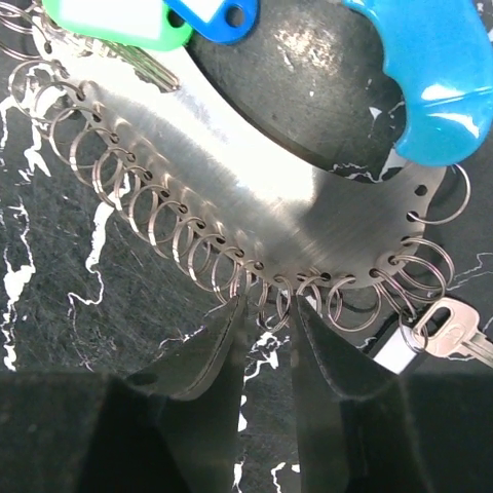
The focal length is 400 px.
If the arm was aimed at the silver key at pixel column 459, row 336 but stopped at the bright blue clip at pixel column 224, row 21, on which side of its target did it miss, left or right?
left
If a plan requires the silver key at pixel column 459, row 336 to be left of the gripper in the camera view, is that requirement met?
no
